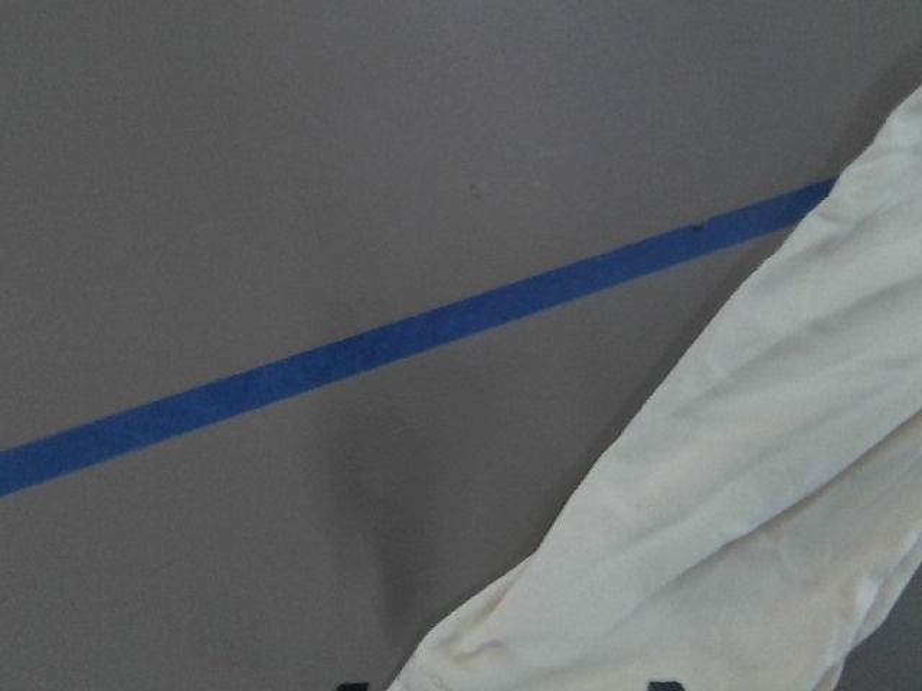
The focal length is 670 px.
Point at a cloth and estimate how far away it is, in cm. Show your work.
Position in the image: (735, 546)
Edges: (656, 390), (894, 602)
Apparent size = √((894 − 656)² + (602 − 390)²) = 319 px
True size ≈ 9.4 cm
Depth = focal length × true size / apparent size = 670 × 9.4 / 319 = 19.7 cm
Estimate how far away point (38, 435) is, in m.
0.16
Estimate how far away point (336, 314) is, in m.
0.17
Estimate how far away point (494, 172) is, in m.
0.19
